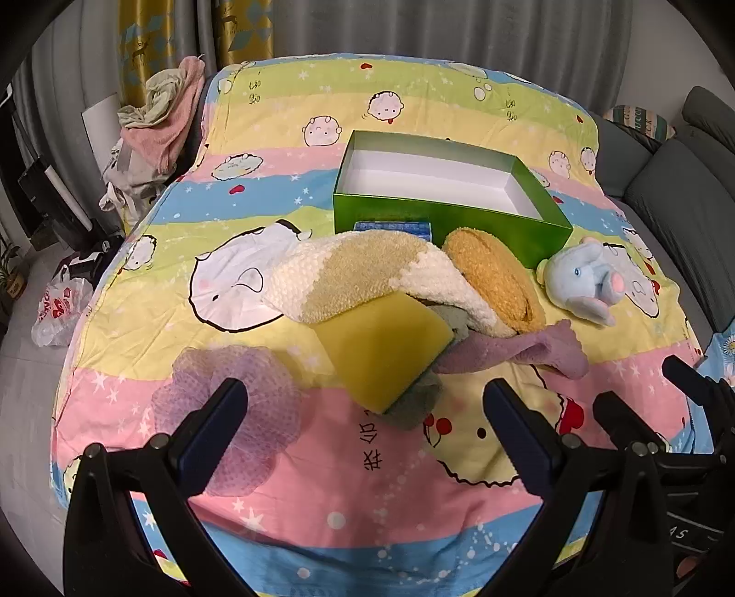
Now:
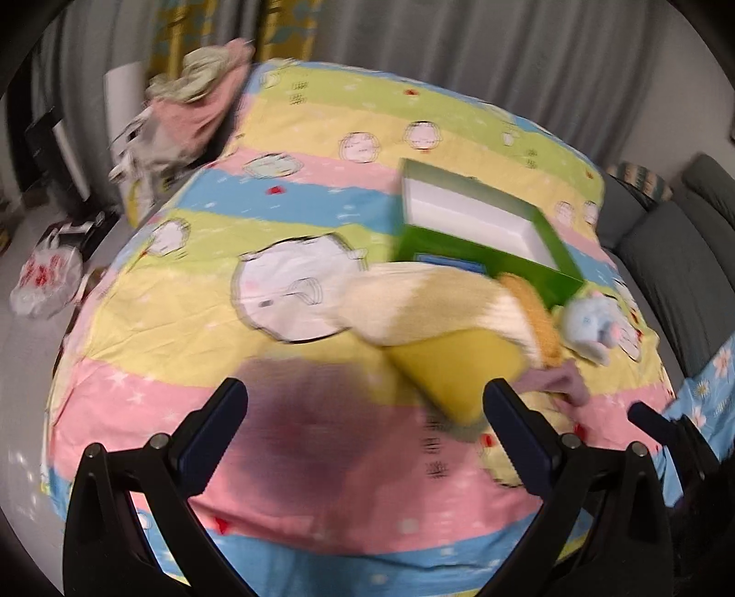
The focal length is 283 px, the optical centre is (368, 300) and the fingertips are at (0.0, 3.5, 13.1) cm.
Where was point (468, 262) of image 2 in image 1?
[412, 223]
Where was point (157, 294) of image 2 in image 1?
[129, 304]
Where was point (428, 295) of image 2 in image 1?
[340, 263]
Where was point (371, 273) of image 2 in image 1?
[297, 250]
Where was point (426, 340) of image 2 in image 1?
[341, 312]
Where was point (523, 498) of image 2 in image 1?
[488, 498]
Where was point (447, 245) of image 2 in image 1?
[387, 209]
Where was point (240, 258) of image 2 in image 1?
[196, 259]
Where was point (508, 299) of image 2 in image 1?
[434, 255]
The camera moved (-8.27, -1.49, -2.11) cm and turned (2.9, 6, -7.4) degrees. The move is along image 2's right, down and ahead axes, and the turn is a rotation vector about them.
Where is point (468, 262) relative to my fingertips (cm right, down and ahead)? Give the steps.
Match in image 1: (412, 223)
Lens distortion: small
Without the rotation = (412, 223) rotated by (-2.9, -6, 7.4) degrees = (390, 243)
Parallax in x = 390 - 468 = -78 px
Pixels from centre = 390 - 368 = 22 px
Depth = (focal length * move right - pixels from centre * move ahead) / parallax = (283 * (-8.27) - 22 * (-2.11)) / (-78) = (-2340.41 - (-46.42)) / (-78) = -2293.99 / (-78) = 29.4 cm
Right of the camera ~ 10.9 cm
Down from the camera ~ -4.2 cm
Offset = (right, down, depth) - fingertips = (10.9, -4.2, 29.4) - (0.0, 3.5, 13.1) = (10.9, -7.7, 16.3) cm
Would the fingertips close on that exact spot? no
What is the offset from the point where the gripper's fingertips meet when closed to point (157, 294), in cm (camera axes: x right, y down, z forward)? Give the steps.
Match in image 1: (129, 304)
Lens distortion: too large to triangulate
Depth by eye ~ 23.2 cm
Right of the camera ~ -21.8 cm
Down from the camera ~ -0.7 cm
Offset = (right, down, depth) - fingertips = (-21.8, -0.7, 23.2) - (0.0, 3.5, 13.1) = (-21.8, -4.2, 10.1) cm
Would the fingertips close on that exact spot? no
